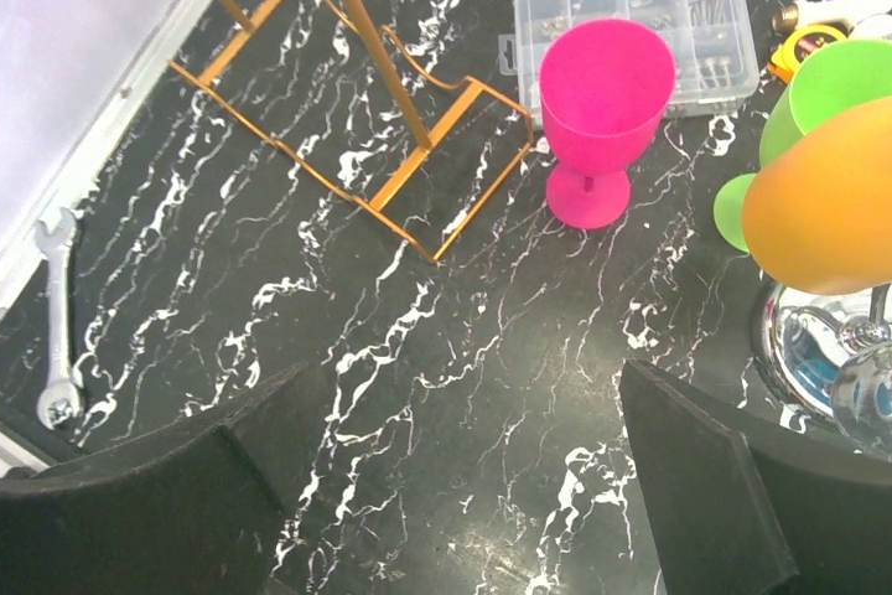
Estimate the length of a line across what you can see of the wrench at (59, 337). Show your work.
Actual size: about 20.3 cm
Opposite edges: (58, 225), (60, 423)
Size in pixels = sqrt((60 - 58)^2 + (423 - 225)^2) = 198 px
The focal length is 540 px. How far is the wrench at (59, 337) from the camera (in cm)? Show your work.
Depth = focal length * actual size / size in pixels = 540 * 20.3 / 198 = 55.4 cm
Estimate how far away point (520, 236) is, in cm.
48.7
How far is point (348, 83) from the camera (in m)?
0.550
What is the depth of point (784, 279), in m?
0.273
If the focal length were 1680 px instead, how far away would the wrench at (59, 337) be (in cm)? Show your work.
Depth = focal length * actual size / size in pixels = 1680 * 20.3 / 198 = 172.2 cm
